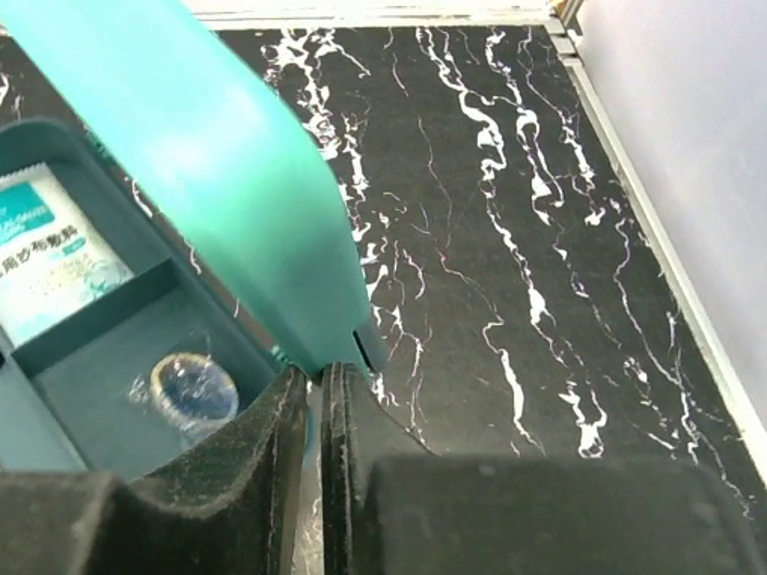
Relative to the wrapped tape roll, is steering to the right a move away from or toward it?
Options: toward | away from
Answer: away from
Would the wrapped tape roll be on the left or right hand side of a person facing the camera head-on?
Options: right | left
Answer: right
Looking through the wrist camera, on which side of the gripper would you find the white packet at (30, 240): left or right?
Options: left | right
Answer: left
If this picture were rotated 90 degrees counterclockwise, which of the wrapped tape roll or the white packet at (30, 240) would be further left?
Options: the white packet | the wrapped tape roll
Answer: the white packet
